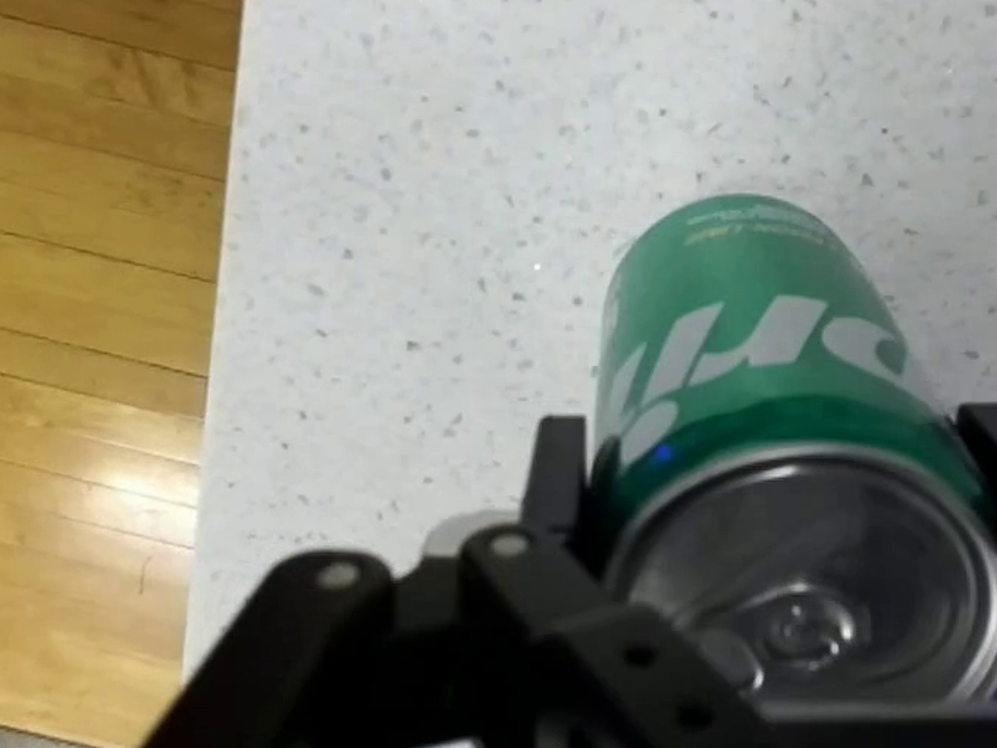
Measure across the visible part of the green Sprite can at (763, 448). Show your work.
Actual size ~ 4.9 cm
Endpoints: (598, 448), (962, 448)
Size in pixels = 962 - 598 = 364 px
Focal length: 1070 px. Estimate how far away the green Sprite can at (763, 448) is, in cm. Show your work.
Distance from the camera = focal length * actual size / size in pixels = 1070 * 4.9 / 364 = 14.4 cm
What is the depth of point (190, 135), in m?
1.151
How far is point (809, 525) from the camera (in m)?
0.137
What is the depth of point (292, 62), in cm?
23.0
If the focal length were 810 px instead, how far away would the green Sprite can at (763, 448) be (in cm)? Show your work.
Distance from the camera = focal length * actual size / size in pixels = 810 * 4.9 / 364 = 10.9 cm
